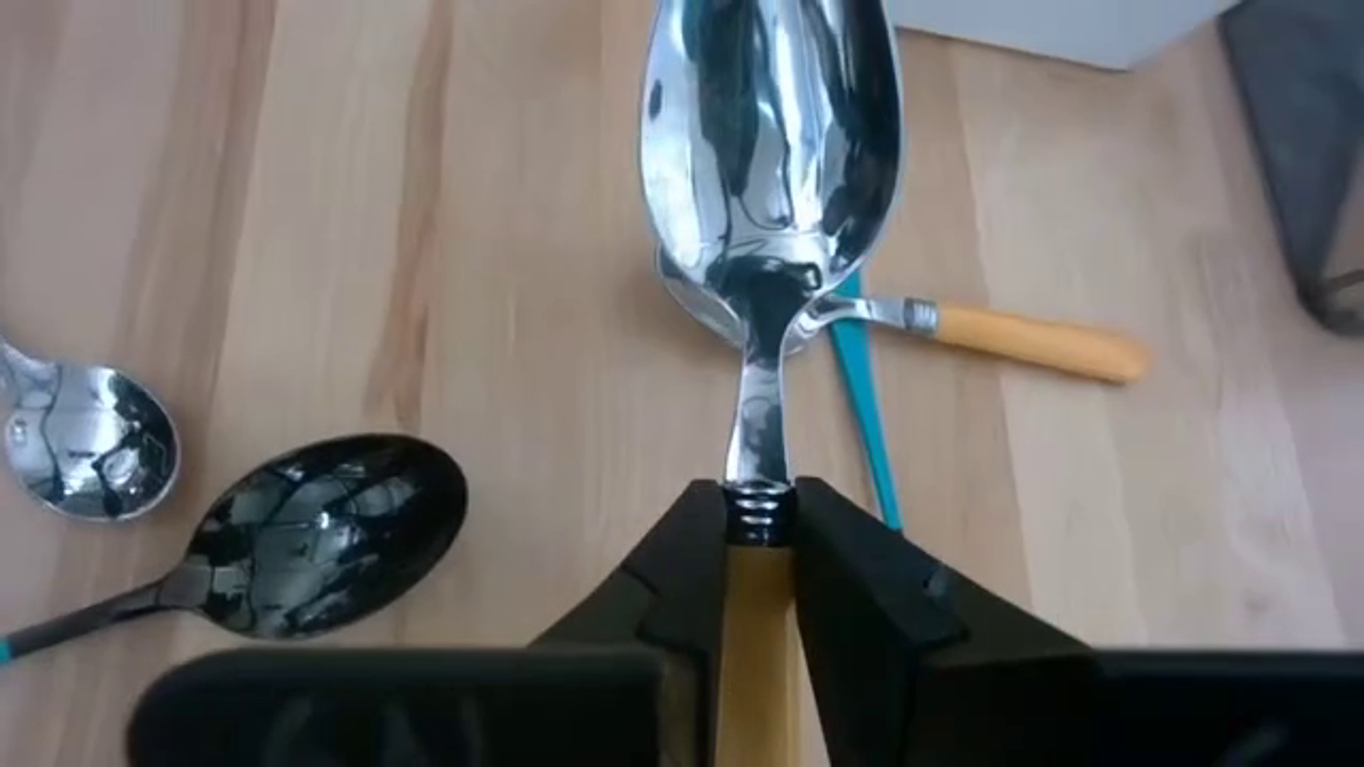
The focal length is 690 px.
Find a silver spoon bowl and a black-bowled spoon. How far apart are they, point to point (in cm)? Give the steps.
Silver spoon bowl: pixel (92, 439), depth ≈ 14.8 cm
Black-bowled spoon: pixel (329, 531), depth ≈ 14.8 cm
Offset in the image plane ≈ 5.6 cm
Depth offset = 14.8 - 14.8 = 0.0 cm
Distance = sqrt(offset in the image plane^2 + depth offset^2) = sqrt(5.6^2 + 0.0^2) = 5.6 cm
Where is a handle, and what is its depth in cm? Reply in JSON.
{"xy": [1105, 354], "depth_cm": 24.6}
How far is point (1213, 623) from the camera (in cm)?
23.9
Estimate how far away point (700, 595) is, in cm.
6.8
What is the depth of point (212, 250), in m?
0.175
